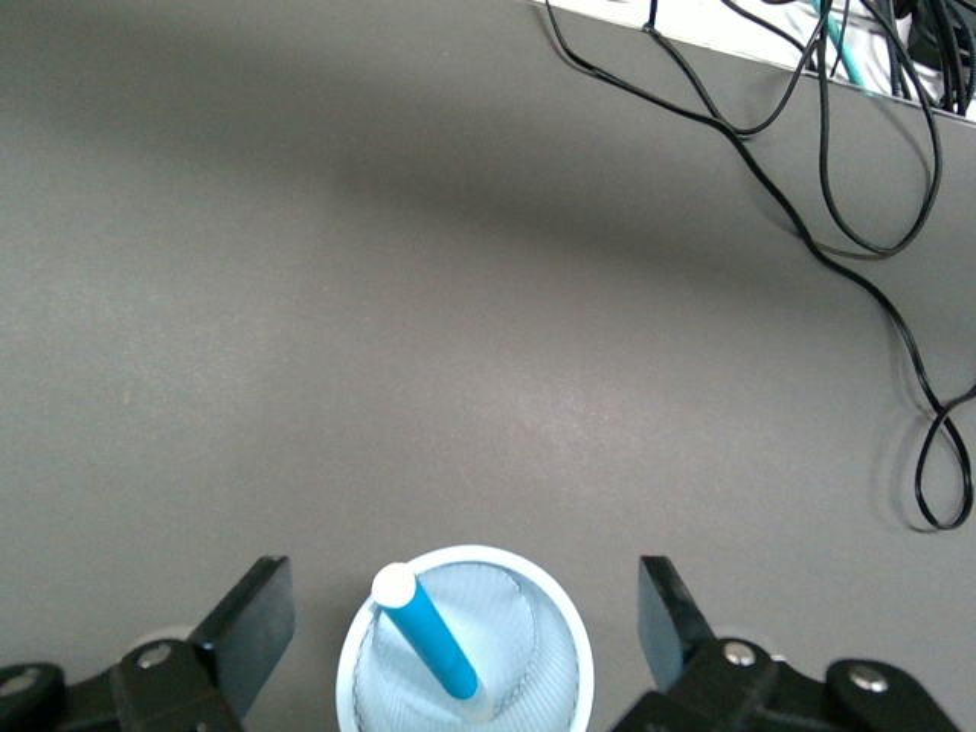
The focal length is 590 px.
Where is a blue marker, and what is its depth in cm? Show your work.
Pixel: (427, 633)
Endpoints: (419, 656), (451, 632)
Apparent span = √((451 - 419)² + (656 - 632)²) = 40 px
Real span ≈ 1.4 cm
Depth = focal length × real span / apparent span = 590 × 1.4 / 40 = 20.6 cm
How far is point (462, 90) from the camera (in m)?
0.39
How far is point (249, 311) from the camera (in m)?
0.33
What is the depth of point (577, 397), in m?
0.34
